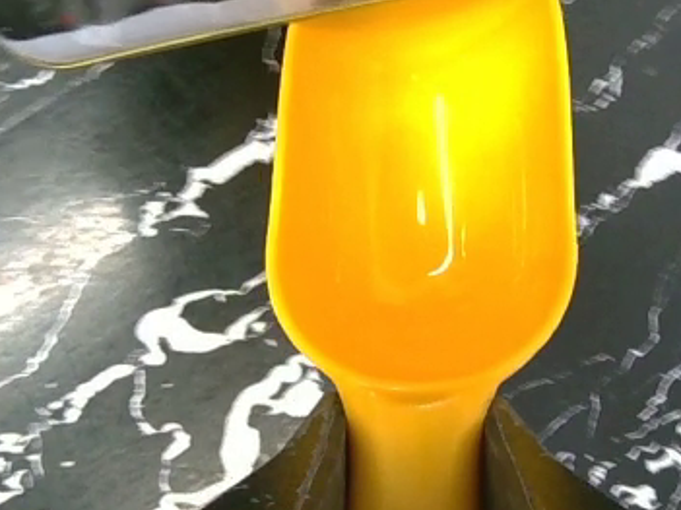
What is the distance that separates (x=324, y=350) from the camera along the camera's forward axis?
4.52 inches

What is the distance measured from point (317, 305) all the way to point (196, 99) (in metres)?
0.14

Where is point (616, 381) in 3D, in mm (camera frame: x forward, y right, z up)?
(285, 108, -49)

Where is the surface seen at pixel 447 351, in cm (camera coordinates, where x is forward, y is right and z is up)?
(11.4, 1.6, -1.5)

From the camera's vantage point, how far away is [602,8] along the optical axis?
257mm

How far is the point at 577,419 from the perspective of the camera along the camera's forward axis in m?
0.28

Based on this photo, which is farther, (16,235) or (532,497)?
(16,235)

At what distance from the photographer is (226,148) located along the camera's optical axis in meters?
0.24

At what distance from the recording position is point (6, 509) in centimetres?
24.6

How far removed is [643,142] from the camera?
0.27 m

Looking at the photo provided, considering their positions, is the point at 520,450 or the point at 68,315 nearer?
the point at 520,450

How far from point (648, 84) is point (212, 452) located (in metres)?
0.20

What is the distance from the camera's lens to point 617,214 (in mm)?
272

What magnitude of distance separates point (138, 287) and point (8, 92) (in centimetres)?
6.5

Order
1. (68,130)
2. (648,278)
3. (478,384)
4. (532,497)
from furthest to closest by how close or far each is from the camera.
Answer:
(648,278)
(68,130)
(478,384)
(532,497)

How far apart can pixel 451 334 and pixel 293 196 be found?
0.03m

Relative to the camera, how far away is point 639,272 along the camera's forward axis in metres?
0.28

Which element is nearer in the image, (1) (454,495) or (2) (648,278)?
(1) (454,495)

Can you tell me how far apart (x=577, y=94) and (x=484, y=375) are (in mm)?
177

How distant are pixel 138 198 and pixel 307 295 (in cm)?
13.4

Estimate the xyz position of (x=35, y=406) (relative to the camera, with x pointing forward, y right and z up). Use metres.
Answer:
(0.243, -0.094, -0.047)

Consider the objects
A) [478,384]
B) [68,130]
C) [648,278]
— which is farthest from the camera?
[648,278]

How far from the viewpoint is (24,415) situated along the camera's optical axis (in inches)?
9.54
